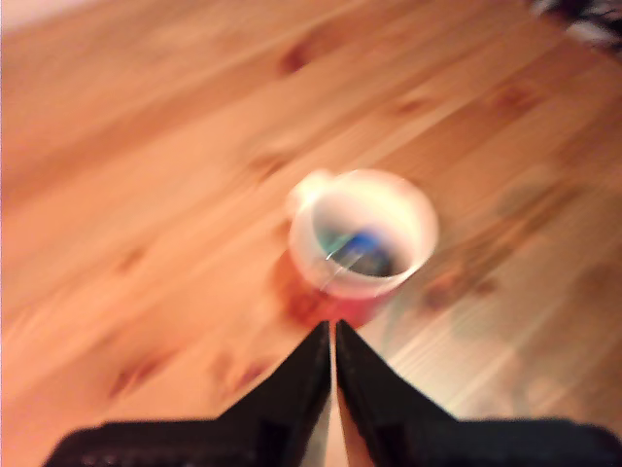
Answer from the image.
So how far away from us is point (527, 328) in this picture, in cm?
Estimated at 33.4cm.

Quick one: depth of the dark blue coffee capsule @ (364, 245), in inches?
Depth: 13.2in.

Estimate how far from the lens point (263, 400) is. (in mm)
About 83mm.

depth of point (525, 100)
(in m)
Its depth is about 0.457m.

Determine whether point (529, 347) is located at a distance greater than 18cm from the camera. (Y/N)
Y.

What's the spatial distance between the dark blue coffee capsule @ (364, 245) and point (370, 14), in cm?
32.3cm

